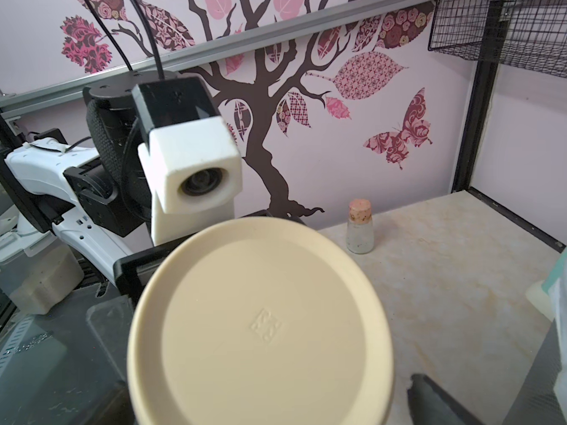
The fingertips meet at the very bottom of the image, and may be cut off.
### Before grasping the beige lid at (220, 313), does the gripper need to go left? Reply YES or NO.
YES

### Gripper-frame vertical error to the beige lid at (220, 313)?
up 23 millimetres

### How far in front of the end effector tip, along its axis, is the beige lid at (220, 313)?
approx. 11 millimetres

